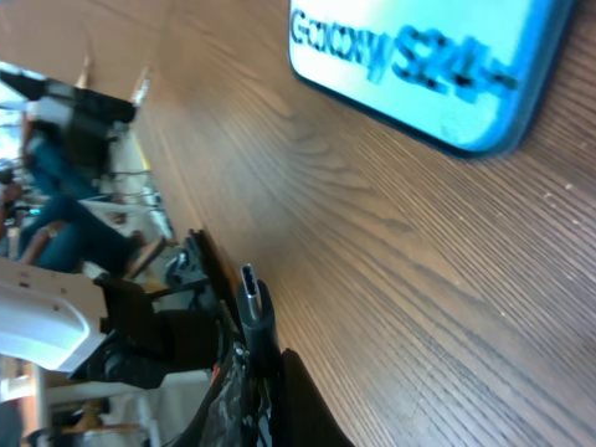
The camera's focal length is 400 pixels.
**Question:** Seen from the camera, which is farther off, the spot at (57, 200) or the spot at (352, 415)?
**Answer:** the spot at (57, 200)

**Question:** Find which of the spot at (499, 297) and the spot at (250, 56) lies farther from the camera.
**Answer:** the spot at (250, 56)

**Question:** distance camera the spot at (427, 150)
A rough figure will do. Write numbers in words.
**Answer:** two hundred ninety-five millimetres

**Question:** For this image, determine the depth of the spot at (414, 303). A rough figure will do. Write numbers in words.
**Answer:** two hundred ninety millimetres

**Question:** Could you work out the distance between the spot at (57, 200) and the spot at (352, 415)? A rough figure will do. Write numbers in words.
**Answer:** two thousand one hundred twenty-six millimetres

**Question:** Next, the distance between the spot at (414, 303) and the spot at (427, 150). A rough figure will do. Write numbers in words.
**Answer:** one hundred ten millimetres

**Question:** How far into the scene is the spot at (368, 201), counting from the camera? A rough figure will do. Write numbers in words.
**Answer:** three hundred thirty-one millimetres

